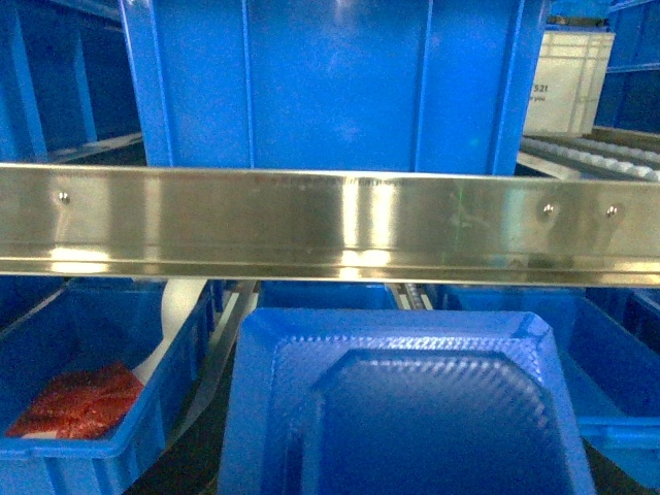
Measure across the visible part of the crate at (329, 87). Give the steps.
True span ~ 30.5 cm
Edge pixels: (135, 87), (530, 87)
Apparent span = 530 - 135 = 395 px
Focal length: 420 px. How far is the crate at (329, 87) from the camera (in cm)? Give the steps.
Distance from the camera = focal length * true span / apparent span = 420 * 30.5 / 395 = 32.4 cm
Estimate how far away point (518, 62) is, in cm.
31.8
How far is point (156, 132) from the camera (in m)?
0.33
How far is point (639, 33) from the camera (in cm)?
105.5
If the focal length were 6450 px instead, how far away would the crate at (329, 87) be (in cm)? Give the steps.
Distance from the camera = focal length * true span / apparent span = 6450 * 30.5 / 395 = 498.0 cm
